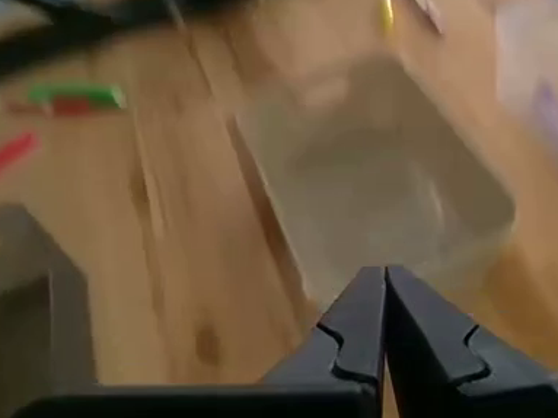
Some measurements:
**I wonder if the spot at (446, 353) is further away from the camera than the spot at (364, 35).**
no

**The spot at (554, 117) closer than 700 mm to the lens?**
yes

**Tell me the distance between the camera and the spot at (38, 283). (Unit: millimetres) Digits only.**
420

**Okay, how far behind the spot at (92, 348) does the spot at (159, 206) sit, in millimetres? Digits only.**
68

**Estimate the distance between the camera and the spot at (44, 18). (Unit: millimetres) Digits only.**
647

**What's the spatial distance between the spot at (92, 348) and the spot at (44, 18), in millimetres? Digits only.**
474

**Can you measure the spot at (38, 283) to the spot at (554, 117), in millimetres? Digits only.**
462

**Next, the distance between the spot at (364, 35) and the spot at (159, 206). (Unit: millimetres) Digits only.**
286

